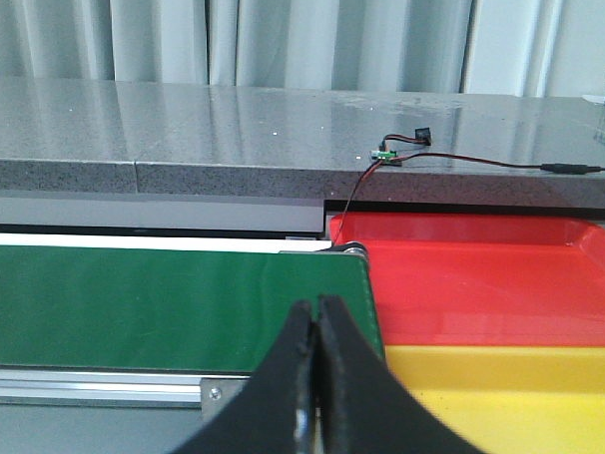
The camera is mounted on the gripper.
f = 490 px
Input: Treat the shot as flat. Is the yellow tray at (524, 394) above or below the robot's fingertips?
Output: below
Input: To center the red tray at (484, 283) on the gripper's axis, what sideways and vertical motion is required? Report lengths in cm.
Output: right 17.5 centimetres, down 19.1 centimetres
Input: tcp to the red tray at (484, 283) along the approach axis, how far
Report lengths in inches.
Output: approximately 14.2 inches
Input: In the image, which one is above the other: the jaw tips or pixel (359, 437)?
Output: the jaw tips
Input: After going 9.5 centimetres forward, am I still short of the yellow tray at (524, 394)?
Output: yes
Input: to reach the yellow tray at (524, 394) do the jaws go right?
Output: yes
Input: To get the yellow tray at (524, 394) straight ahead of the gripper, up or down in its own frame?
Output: down
